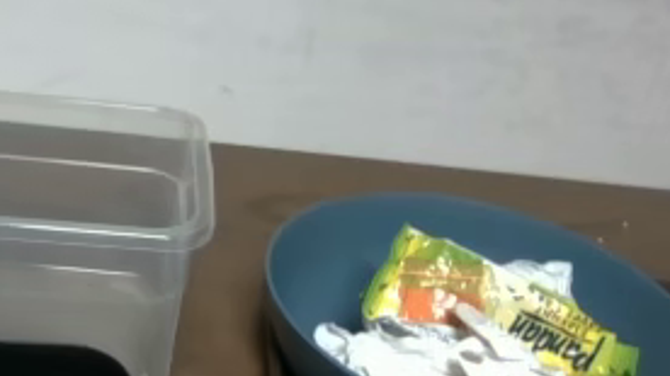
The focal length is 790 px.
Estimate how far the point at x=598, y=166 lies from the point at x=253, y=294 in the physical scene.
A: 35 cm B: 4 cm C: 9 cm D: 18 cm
A
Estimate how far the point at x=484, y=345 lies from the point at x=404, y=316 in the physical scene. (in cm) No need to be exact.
4 cm
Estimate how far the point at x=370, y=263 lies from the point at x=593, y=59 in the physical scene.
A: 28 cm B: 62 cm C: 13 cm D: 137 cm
A
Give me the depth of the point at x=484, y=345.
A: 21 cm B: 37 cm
B
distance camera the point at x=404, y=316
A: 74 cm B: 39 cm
B
